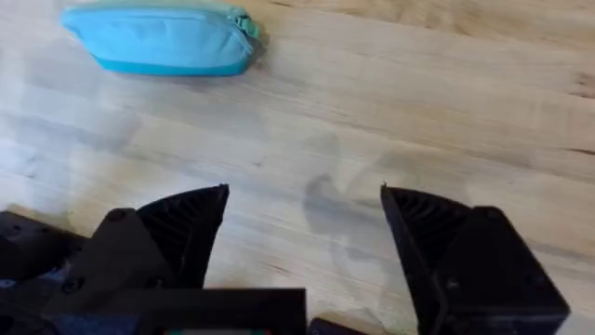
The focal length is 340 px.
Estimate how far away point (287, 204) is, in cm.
44.0
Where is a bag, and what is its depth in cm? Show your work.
Position in the image: (159, 39)
Opposite edges: (78, 38), (263, 38)
Size in pixels = 263 - 78 = 185 px
Real size: about 22.6 cm
Distance = focal length * real size / size in pixels = 340 * 22.6 / 185 = 41.5 cm
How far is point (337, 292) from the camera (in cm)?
42.9
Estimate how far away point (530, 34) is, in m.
0.387
